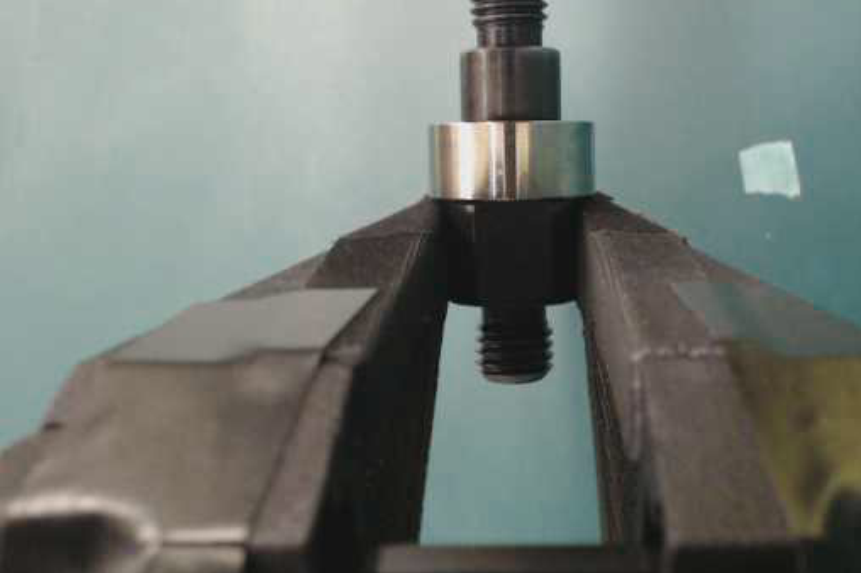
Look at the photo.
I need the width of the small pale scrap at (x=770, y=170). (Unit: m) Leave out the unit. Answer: 0.012
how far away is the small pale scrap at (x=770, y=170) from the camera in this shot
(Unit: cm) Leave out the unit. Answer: 23.6
